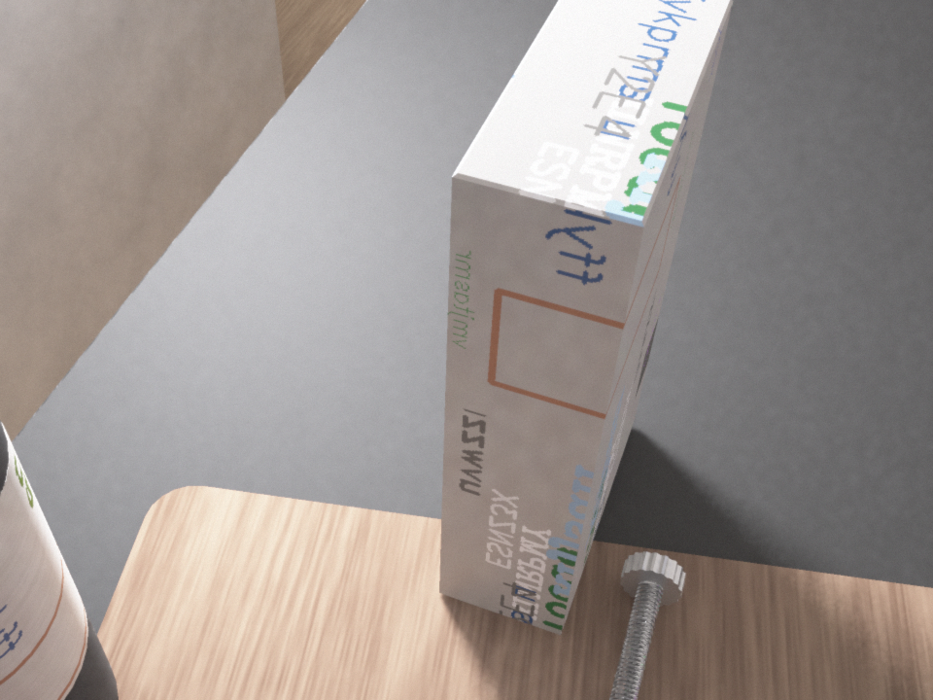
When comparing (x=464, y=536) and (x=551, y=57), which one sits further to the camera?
(x=464, y=536)

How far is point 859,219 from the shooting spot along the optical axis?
47.5cm

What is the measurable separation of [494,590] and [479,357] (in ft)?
0.333

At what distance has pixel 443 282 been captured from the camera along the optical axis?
43.9 cm

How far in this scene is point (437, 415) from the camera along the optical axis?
39.3 cm

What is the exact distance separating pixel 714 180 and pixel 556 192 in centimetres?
29.1

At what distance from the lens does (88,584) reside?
34.3 centimetres

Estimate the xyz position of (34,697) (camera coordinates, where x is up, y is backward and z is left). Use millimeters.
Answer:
(-83, -261, 103)

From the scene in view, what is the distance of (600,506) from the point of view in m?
0.339

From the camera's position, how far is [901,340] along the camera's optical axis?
42.6 centimetres

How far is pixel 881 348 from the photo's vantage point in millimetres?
423

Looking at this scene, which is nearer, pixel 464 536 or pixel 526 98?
pixel 526 98

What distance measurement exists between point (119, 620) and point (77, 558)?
2.9 centimetres

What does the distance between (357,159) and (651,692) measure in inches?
10.66

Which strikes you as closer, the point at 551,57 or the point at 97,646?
the point at 551,57

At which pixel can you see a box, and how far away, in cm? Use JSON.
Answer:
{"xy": [563, 289], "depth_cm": 23.1}

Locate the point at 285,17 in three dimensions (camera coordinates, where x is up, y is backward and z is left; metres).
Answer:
(0.584, -1.921, 0.318)

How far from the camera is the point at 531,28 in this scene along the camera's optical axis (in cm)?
56.8
